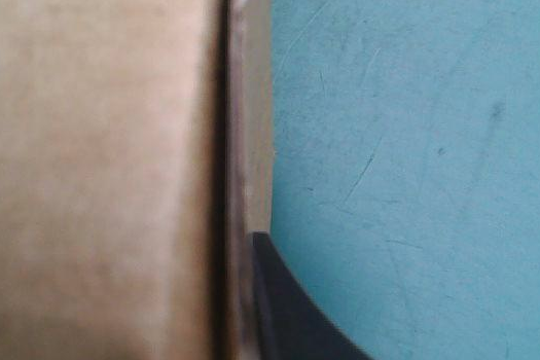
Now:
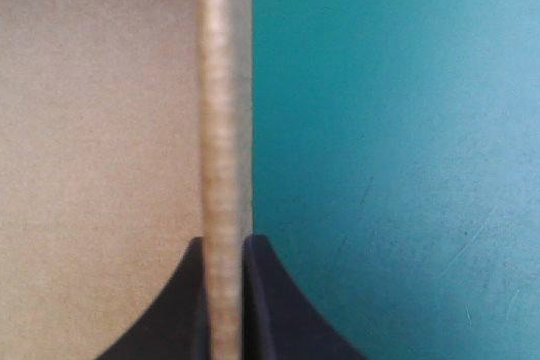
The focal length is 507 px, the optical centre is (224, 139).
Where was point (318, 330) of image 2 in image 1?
on the gripper
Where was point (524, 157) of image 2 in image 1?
out of view
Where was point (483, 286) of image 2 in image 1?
[342, 47]
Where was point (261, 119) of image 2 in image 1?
out of view
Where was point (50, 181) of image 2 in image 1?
out of view
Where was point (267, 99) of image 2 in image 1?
out of view
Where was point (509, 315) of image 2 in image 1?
[367, 76]
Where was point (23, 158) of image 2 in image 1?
out of view
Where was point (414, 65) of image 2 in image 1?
out of view
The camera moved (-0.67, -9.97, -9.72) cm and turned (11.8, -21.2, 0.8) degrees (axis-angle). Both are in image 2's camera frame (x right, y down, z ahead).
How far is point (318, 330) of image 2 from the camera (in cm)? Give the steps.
In image 1: it moves with the camera, so can't triangulate
Depth by eye ~ 8.0 cm
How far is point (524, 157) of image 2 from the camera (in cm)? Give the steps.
In image 1: out of view, so can't triangulate
Depth by eye ~ 37.7 cm
